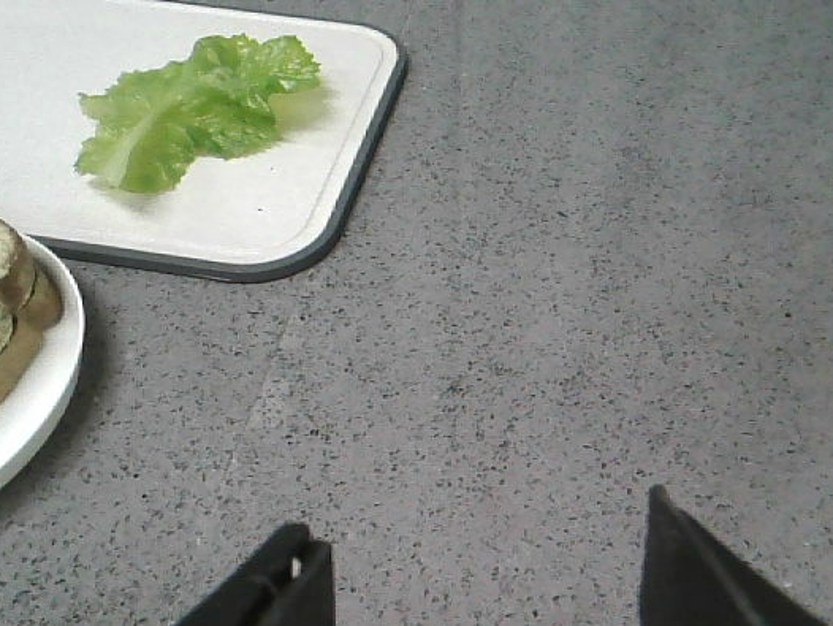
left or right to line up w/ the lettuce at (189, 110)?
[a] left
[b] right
a
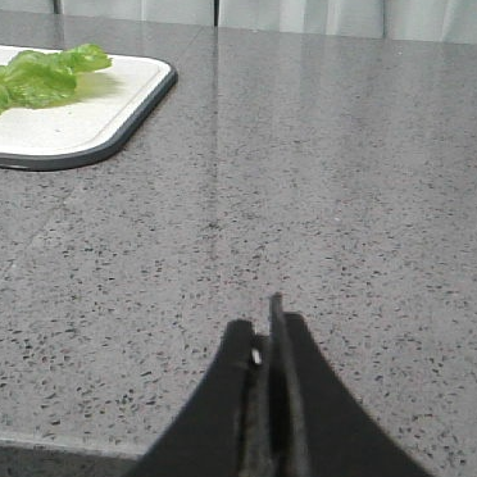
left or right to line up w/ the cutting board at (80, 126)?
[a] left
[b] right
a
